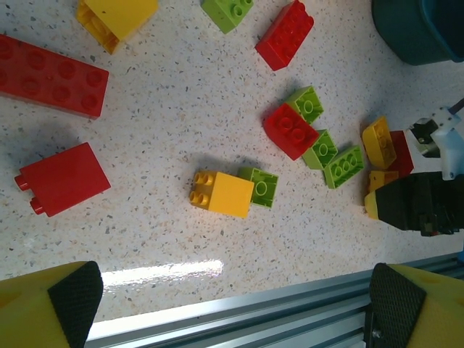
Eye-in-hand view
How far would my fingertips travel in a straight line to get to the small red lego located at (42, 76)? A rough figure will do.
approx. 165 millimeters
